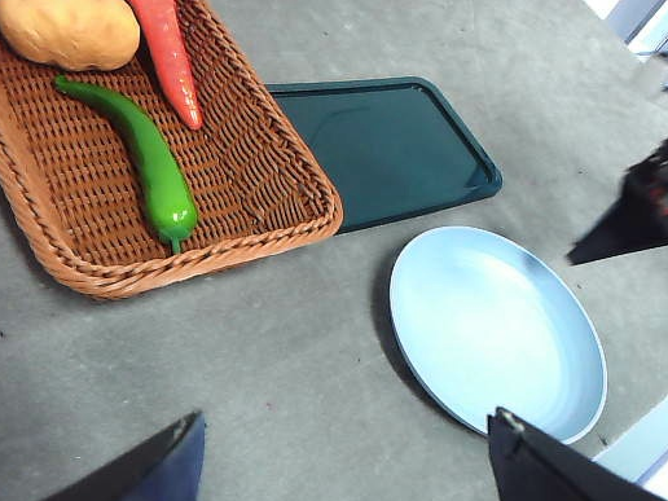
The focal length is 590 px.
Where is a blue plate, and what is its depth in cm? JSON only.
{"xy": [495, 328], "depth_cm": 49.5}
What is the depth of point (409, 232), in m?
0.51
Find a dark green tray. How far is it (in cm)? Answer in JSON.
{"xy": [377, 148], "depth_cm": 55.1}
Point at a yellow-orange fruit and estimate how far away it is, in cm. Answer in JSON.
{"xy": [67, 27], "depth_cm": 39.5}
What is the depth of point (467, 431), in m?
0.43
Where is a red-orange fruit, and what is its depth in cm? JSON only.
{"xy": [172, 57], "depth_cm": 44.0}
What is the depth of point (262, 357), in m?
0.39
